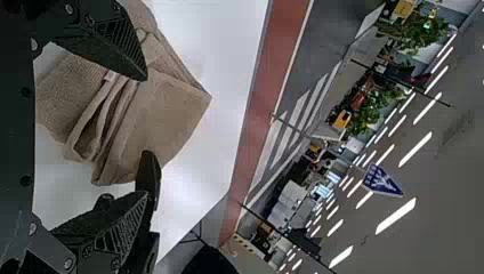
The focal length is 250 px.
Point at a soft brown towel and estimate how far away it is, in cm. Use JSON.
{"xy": [114, 117], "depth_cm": 32.3}
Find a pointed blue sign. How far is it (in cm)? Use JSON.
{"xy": [378, 183], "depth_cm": 305.9}
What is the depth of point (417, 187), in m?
4.743
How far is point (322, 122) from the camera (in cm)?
790.0
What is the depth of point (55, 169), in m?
0.314
